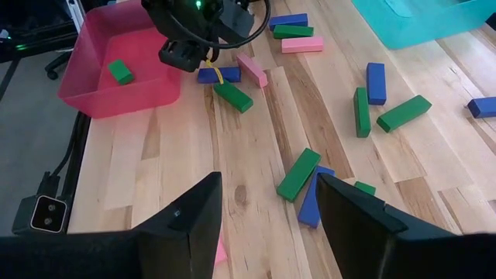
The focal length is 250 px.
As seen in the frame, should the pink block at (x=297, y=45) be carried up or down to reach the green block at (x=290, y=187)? down
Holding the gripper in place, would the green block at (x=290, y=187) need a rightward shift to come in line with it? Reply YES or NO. NO
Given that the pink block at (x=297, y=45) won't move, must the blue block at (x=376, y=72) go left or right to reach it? left
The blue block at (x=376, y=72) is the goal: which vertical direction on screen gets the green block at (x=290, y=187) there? up
